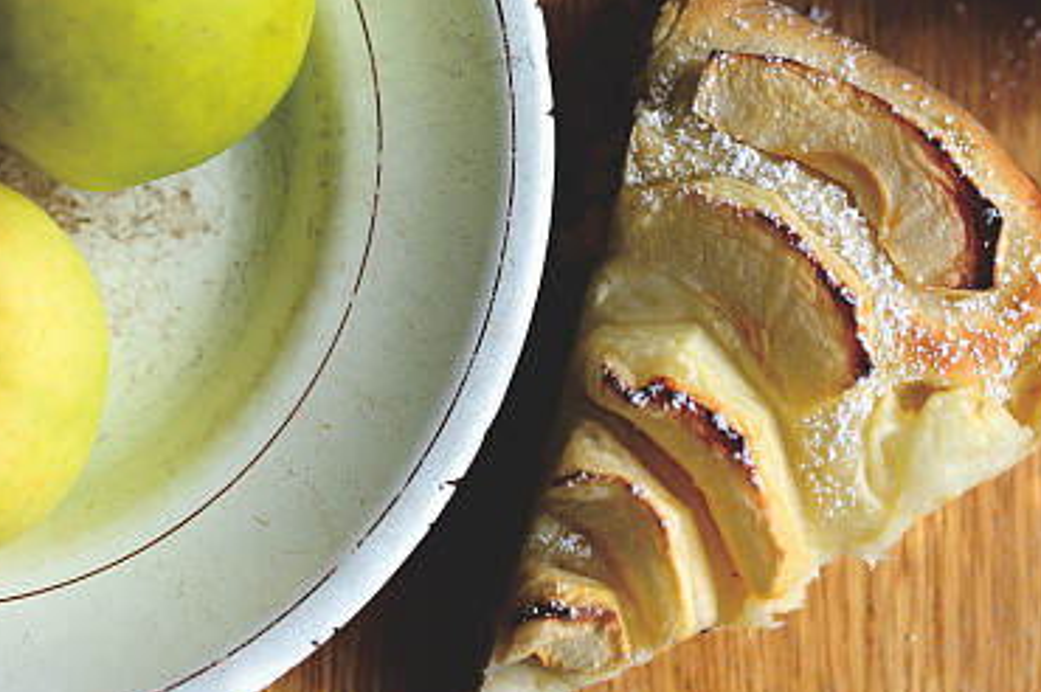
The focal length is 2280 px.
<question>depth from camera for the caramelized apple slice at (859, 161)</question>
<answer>Roughly 0.364 m.</answer>
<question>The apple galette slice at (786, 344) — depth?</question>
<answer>Roughly 0.357 m from the viewpoint.</answer>
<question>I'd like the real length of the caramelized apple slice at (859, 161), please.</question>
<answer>Around 0.055 m, longest side.</answer>
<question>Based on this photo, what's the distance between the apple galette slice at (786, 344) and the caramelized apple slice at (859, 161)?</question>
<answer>The distance is about 0.032 m.</answer>
